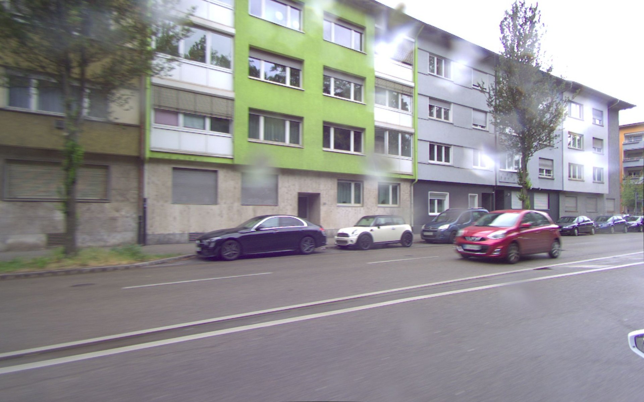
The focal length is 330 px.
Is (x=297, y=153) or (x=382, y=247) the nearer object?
(x=382, y=247)

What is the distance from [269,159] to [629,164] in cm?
6634

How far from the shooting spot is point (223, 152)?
586 inches

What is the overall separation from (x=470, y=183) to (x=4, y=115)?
25.8m

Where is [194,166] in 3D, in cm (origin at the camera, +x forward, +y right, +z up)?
(1444, -568, 155)

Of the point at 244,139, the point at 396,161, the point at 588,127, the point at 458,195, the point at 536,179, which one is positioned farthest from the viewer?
the point at 588,127

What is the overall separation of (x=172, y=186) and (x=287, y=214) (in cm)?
551

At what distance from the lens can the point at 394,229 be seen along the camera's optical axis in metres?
14.6

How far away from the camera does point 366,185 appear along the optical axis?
64.4ft

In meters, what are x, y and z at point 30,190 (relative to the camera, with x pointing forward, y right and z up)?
(11.63, -10.35, 0.44)

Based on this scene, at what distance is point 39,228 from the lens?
11.6 m

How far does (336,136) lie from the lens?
18.8 meters

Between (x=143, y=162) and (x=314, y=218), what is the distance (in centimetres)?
865

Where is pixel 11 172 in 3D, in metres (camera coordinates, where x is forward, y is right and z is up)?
(11.36, -10.75, 1.03)

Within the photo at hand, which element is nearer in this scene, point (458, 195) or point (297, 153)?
point (297, 153)

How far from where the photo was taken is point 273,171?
1647 centimetres

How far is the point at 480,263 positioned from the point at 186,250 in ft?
33.6

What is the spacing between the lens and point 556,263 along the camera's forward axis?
365 inches

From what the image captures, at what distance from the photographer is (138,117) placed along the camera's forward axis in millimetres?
12985

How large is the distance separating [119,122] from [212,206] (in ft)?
15.6

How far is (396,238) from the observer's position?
1466 centimetres

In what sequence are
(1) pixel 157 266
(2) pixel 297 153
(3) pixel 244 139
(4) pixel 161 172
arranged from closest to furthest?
(1) pixel 157 266 < (4) pixel 161 172 < (3) pixel 244 139 < (2) pixel 297 153

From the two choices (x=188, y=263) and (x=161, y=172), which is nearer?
(x=188, y=263)
